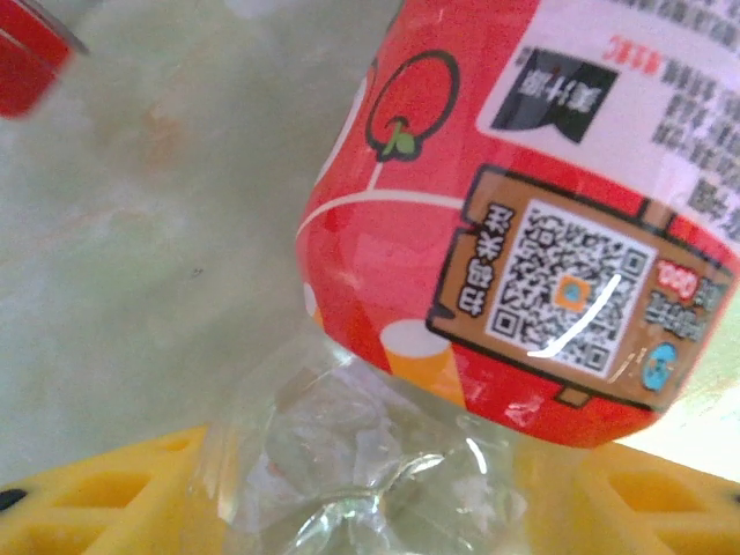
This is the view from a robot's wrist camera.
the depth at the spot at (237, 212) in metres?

around 0.104 metres

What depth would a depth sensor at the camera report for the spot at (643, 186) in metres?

around 0.049 metres

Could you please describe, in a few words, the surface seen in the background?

A pale, marble-patterned surface

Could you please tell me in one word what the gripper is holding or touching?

Bottle

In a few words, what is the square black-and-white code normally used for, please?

Scanning with a phone

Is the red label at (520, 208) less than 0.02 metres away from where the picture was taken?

no

